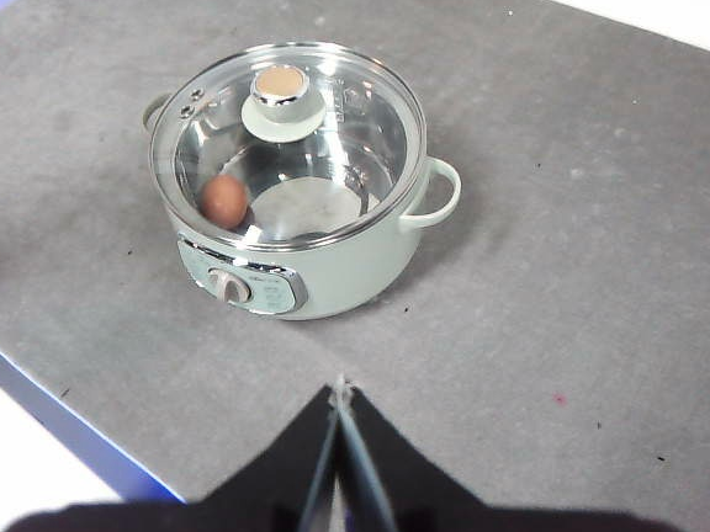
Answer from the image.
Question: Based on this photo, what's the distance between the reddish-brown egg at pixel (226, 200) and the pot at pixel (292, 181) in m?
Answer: 0.098 m

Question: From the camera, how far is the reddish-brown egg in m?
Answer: 0.510 m

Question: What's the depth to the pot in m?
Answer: 0.585 m

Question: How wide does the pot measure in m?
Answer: 0.233 m

